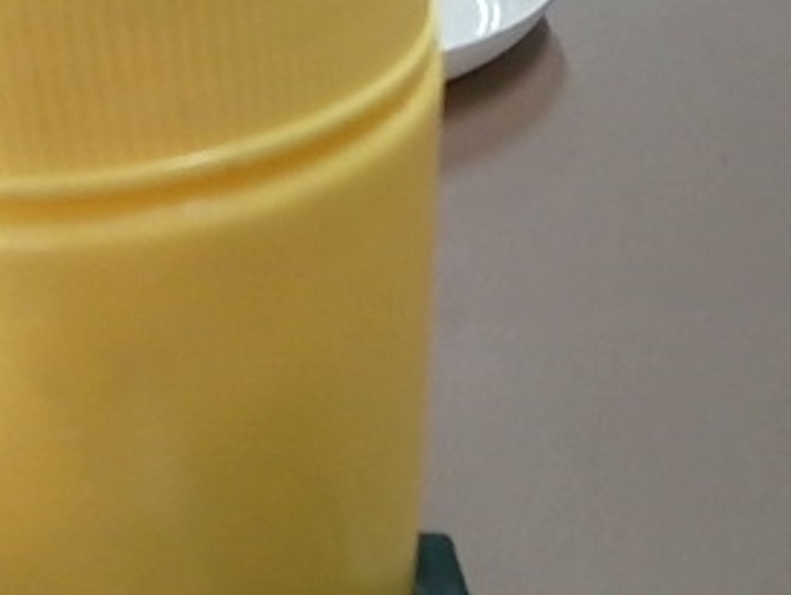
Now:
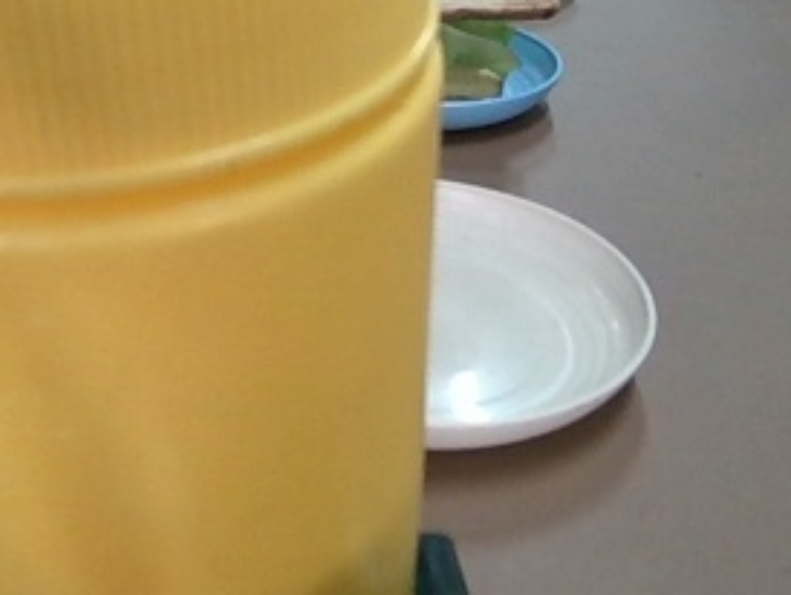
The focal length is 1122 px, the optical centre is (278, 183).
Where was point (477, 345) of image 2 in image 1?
hidden
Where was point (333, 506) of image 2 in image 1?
moved
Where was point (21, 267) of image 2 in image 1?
moved
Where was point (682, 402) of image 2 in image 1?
[600, 38]
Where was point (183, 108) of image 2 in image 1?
moved
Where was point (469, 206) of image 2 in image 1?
out of view
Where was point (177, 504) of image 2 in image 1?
moved
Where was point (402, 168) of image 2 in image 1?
moved
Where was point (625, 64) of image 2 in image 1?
out of view
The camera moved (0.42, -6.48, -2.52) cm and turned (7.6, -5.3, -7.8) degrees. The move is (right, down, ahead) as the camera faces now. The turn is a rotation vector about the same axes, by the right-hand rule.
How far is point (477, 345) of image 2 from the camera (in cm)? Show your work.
In image 1: hidden, so can't triangulate
Depth by eye ≈ 45.2 cm
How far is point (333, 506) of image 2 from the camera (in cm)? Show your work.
In image 1: it moved, so can't triangulate
Depth by eye ≈ 9.6 cm
